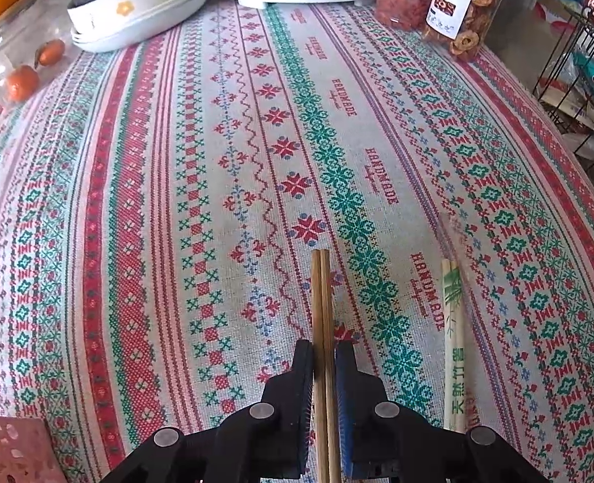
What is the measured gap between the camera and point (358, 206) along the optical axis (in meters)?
0.162

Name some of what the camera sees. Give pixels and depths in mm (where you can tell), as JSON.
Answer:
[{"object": "clear printed wrapper", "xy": [453, 334]}, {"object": "patterned tablecloth", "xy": [183, 183], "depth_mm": 173}]

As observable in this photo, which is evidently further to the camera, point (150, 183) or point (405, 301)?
point (150, 183)

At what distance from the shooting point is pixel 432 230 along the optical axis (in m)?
0.155

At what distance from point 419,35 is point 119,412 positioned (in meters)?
0.384

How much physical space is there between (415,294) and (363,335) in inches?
1.29

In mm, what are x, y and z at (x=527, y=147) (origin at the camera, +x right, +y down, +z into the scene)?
(174, -78, 184)

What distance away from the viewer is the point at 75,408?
0.386ft

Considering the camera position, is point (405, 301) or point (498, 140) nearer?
point (405, 301)

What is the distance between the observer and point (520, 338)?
0.127m

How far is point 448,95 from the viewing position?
207mm

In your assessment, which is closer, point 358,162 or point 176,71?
point 358,162

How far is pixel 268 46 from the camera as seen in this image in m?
0.232

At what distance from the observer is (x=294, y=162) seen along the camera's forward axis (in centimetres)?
17.7

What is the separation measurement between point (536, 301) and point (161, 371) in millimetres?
202

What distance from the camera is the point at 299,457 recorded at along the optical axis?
0.198 ft

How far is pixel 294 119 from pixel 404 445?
18.7 centimetres

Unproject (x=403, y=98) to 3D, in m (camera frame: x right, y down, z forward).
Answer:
(0.075, -0.107, 0.202)
